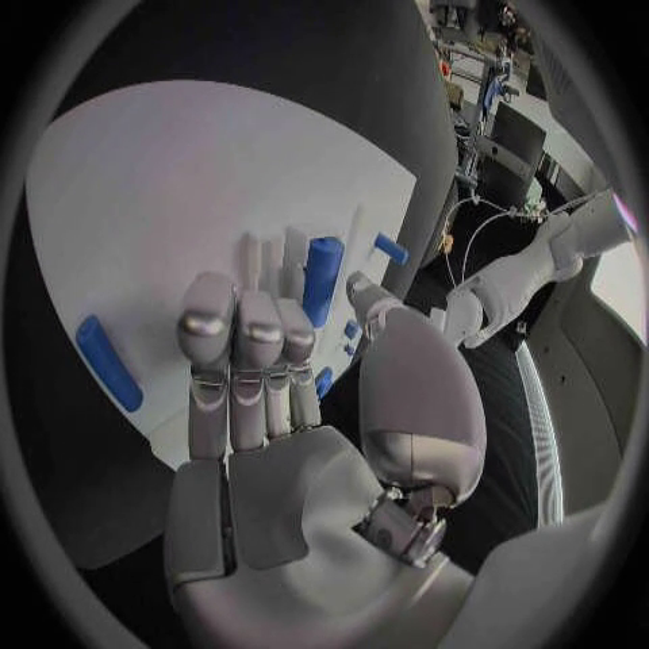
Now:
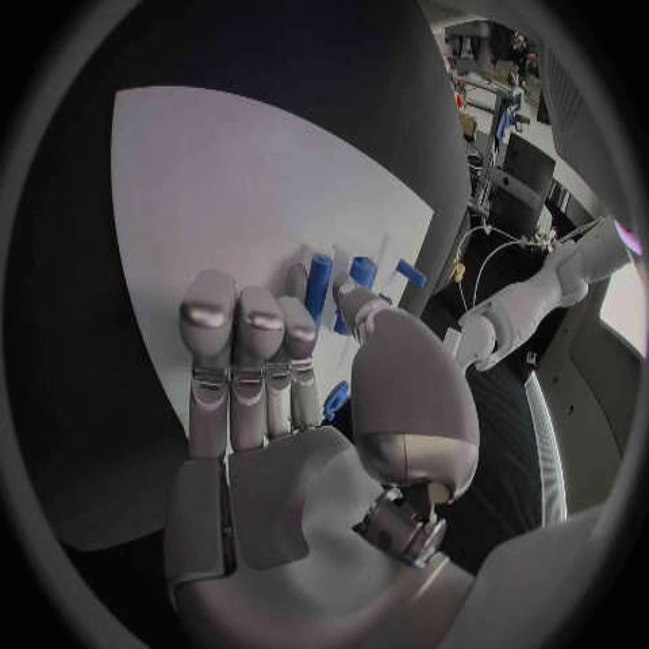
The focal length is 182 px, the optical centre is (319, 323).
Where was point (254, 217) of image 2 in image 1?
[182, 211]
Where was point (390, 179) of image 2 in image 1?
[359, 144]
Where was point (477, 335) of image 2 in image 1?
[466, 312]
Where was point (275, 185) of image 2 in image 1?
[202, 169]
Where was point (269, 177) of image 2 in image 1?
[194, 161]
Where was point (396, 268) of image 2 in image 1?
[374, 244]
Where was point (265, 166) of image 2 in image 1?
[187, 150]
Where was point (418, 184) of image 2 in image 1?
[397, 151]
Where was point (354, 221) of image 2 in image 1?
[315, 195]
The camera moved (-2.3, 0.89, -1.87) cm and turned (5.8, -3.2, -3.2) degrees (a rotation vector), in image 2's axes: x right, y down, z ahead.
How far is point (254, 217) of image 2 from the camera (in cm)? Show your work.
Match in image 1: (182, 211)
Lens distortion: too large to triangulate
Estimated depth: about 9.3 cm
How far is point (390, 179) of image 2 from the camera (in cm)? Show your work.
Match in image 1: (359, 144)
Lens distortion: too large to triangulate
Estimated depth: about 15.1 cm
